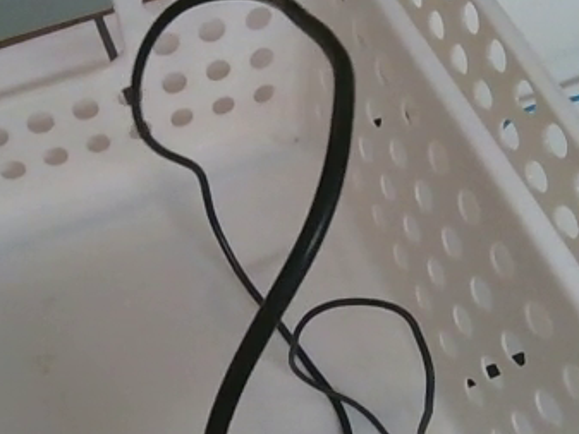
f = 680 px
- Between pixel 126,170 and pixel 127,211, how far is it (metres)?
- 0.014 metres
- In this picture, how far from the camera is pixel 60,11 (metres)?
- 0.185 metres
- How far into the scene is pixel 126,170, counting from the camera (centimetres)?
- 23.4 centimetres
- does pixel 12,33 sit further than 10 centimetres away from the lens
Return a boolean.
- true
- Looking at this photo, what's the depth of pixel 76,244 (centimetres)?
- 22.6 centimetres
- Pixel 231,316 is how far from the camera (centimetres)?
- 21.3 centimetres
